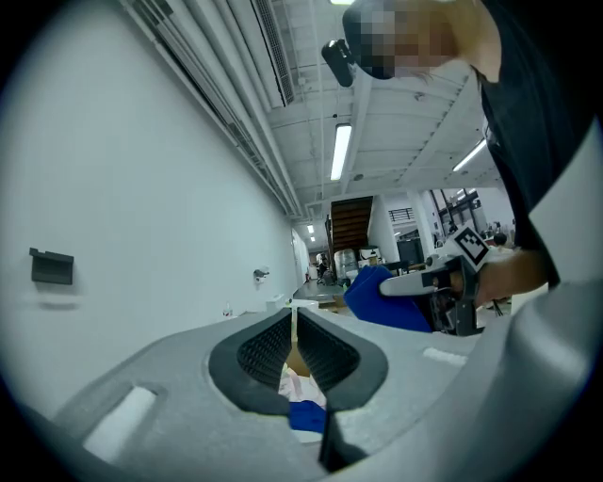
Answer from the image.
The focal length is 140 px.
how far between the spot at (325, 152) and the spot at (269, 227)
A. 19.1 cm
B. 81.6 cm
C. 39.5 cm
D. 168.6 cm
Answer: D.
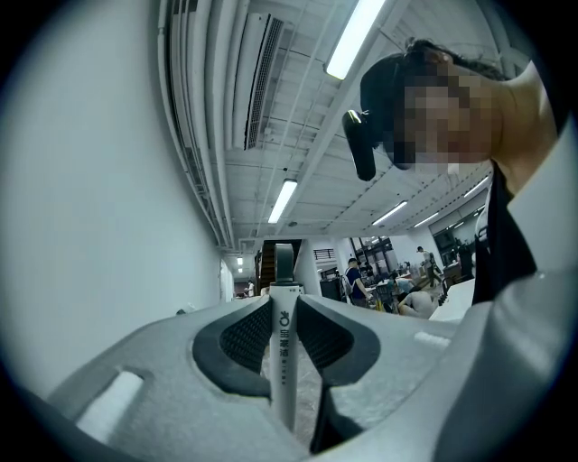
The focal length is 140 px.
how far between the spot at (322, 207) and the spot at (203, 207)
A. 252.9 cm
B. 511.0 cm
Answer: A.
